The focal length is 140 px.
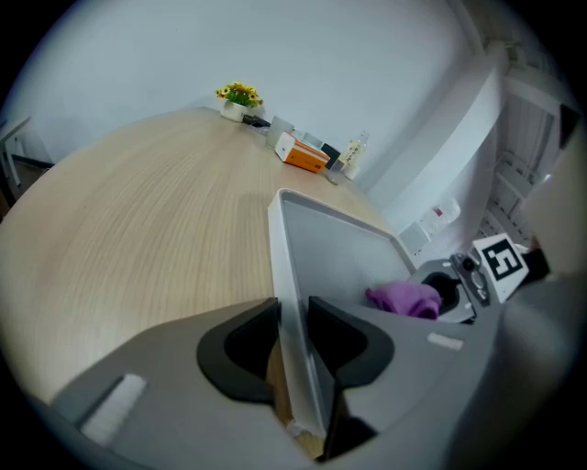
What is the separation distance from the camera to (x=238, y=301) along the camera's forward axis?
0.327 ft

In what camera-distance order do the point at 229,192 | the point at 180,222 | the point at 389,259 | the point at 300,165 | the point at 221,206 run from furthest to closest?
the point at 300,165 > the point at 389,259 > the point at 229,192 > the point at 221,206 > the point at 180,222

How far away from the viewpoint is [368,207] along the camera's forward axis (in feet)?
1.827

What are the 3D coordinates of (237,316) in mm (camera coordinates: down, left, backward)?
(45, 31, -66)

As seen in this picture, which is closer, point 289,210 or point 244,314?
point 244,314

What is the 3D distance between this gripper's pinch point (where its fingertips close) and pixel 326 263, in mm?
63

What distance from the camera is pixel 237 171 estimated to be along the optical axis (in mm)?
224

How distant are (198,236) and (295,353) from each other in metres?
0.133

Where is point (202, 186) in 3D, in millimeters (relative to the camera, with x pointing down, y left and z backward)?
(-62, 121, -158)

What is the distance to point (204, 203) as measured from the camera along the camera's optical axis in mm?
144

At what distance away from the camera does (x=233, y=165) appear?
0.230 m

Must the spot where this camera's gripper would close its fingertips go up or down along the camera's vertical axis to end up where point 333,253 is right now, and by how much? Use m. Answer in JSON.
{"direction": "up", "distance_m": 0.026}

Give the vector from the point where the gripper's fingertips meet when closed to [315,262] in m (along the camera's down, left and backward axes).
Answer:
(-0.021, -0.016, -0.045)

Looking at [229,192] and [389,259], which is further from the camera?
[389,259]

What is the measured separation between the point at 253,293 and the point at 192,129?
0.414 metres

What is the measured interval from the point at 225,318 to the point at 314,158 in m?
0.457

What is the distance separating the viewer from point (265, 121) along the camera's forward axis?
0.544 m

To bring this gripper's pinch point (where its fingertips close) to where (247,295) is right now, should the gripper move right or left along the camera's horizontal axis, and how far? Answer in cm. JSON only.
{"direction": "left", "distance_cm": 4.7}

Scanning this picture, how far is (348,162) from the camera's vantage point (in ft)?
1.432

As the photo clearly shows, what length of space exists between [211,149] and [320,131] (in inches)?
29.10

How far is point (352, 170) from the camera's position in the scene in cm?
77.1

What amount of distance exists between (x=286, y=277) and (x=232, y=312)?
5.6cm

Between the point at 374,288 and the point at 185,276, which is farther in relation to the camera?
the point at 374,288

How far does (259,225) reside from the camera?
0.547ft

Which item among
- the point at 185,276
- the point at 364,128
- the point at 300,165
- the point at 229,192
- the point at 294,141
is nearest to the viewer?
the point at 185,276

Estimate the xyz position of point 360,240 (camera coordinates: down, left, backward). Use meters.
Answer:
(0.015, -0.131, -0.254)

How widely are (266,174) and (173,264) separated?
0.234 metres
